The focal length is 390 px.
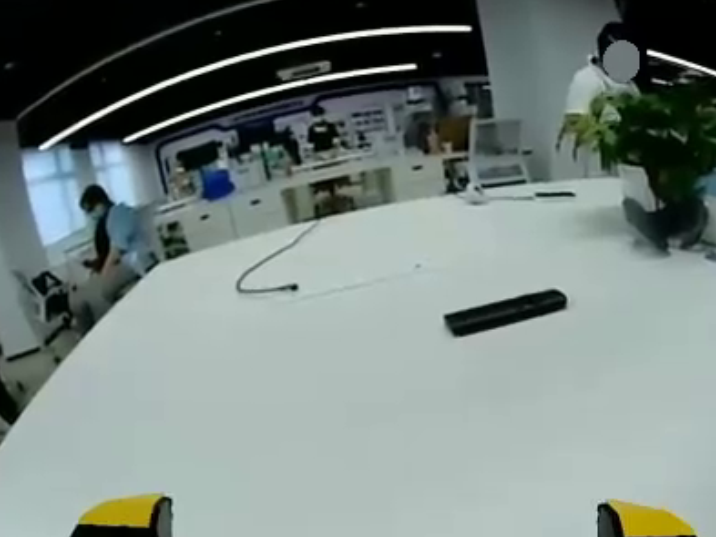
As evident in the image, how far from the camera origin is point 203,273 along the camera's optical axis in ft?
2.860

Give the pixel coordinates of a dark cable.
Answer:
(292,286)

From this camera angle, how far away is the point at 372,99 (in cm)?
473.5

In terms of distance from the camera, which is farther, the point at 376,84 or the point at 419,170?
the point at 376,84

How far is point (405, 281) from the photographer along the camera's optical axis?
0.574 meters

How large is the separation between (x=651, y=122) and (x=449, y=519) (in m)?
0.725

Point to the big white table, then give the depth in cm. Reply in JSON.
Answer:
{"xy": [336, 445], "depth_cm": 28.2}

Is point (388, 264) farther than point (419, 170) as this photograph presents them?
No

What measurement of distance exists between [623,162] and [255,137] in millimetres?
4835

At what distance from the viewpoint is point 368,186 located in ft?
9.641

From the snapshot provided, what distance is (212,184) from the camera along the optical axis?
325.6cm

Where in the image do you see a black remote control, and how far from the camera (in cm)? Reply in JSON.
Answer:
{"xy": [505, 310], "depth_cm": 40.9}

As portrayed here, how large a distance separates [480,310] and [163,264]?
1.012m

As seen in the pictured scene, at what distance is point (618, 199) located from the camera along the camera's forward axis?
85.7 centimetres

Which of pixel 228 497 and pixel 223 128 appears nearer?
pixel 228 497

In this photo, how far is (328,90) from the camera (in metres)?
4.696

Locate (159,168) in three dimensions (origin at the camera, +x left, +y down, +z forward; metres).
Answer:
(2.793, -1.464, 4.787)

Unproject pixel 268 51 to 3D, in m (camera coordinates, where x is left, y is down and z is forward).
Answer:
(1.107, -2.629, 4.035)

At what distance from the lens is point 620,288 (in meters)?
0.421

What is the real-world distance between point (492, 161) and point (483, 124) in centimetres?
29.1
